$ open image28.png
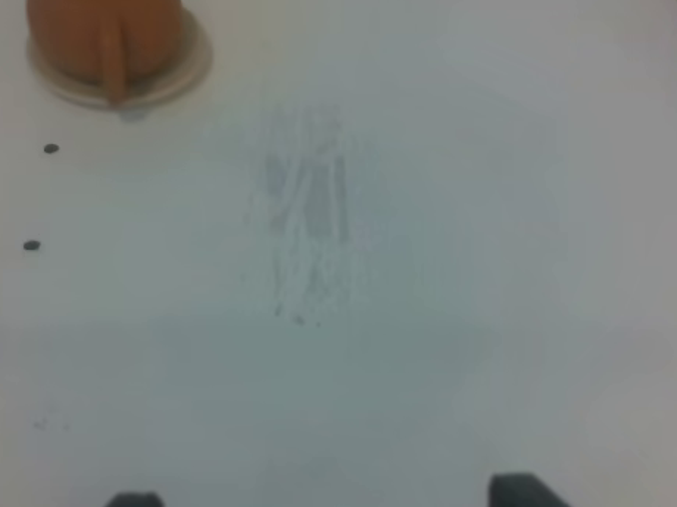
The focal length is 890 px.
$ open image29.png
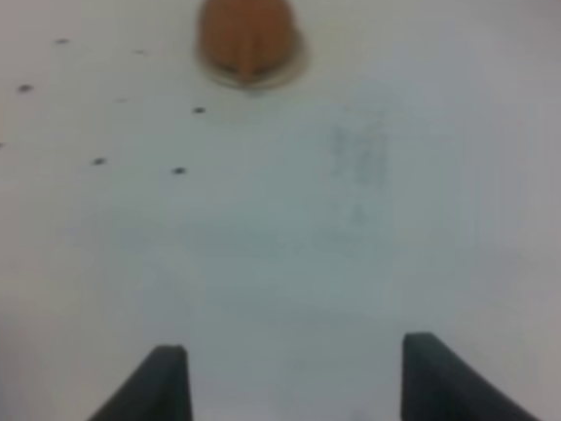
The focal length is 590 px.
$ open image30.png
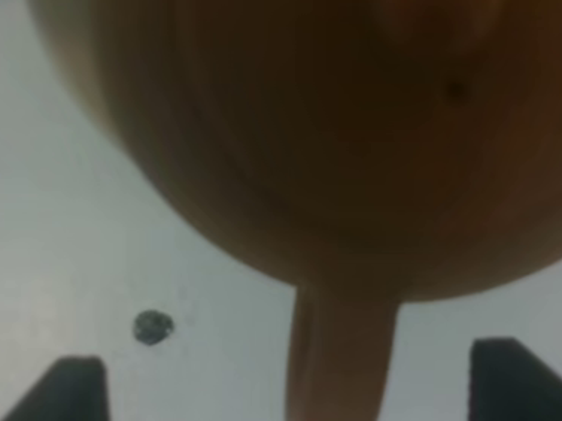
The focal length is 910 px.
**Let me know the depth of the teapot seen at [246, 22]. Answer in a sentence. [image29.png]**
I'd estimate 50.2 cm.

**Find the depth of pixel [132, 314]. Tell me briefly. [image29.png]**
Maybe 38.1 cm.

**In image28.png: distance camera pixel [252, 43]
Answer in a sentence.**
It's 55.0 cm away.

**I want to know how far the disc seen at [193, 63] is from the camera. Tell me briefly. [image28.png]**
Roughly 53.3 cm.

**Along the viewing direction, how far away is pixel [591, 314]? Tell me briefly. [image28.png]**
Looks like 43.9 cm.

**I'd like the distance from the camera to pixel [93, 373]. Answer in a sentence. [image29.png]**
It's about 35.6 cm away.

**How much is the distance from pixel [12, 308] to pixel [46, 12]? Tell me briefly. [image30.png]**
Around 6.0 cm.

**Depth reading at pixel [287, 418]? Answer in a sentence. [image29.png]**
The depth is 34.4 cm.

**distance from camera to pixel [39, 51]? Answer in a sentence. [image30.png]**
It's 16.5 cm away.

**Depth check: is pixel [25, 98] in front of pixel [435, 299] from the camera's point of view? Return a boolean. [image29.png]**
false

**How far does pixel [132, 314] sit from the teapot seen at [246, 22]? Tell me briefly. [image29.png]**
26.4 cm

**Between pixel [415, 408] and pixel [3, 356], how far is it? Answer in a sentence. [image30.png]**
The distance is about 8.6 cm.

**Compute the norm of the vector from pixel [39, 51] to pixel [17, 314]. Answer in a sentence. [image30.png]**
The distance is about 5.3 cm.

